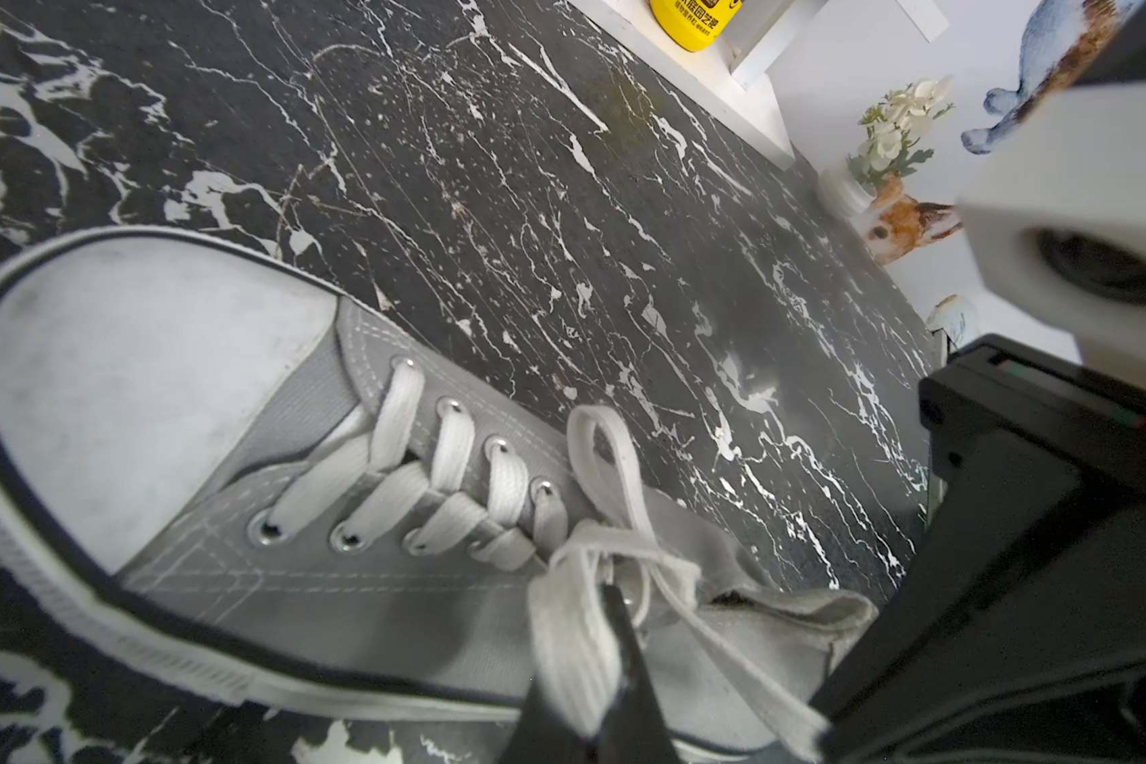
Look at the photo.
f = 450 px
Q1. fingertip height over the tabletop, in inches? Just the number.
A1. 2.7

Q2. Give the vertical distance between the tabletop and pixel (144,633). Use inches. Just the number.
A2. 0.9

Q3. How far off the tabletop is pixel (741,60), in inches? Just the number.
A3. 1.2

